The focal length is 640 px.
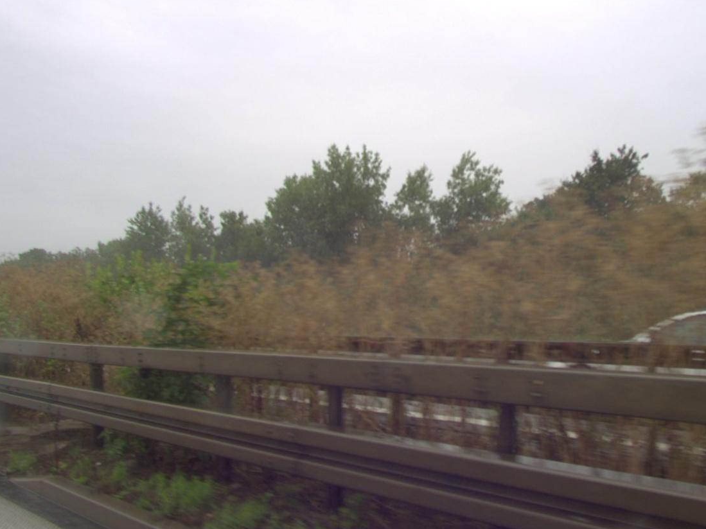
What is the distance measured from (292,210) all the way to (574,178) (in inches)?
816

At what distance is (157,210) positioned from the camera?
63.8 m

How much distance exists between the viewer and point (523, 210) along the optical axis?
33.1 meters

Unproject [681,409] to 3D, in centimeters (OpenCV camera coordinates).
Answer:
(137, 58, 254)

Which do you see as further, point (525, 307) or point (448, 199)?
point (448, 199)

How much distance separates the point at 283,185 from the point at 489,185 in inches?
719

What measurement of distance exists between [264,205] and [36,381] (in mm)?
39580

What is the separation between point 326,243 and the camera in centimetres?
4378

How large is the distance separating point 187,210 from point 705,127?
6061 centimetres

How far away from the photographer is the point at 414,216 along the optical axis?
44.8 m

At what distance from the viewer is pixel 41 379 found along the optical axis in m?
11.1

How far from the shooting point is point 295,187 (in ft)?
161

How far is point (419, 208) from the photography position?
39395 mm

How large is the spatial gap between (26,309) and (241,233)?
45952 mm

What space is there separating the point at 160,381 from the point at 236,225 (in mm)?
47755

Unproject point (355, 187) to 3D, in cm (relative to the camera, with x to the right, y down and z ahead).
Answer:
(23, -465, 4020)

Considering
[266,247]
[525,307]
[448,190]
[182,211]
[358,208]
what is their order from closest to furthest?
[525,307], [448,190], [358,208], [266,247], [182,211]

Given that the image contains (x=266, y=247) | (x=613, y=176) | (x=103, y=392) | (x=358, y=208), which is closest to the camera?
(x=103, y=392)

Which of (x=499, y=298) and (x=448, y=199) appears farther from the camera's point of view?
(x=448, y=199)

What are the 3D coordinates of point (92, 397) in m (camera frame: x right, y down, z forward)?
(-4.07, 2.04, 10.29)

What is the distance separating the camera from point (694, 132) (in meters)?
3.26

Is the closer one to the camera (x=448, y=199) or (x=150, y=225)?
(x=448, y=199)

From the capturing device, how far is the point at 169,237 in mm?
60666
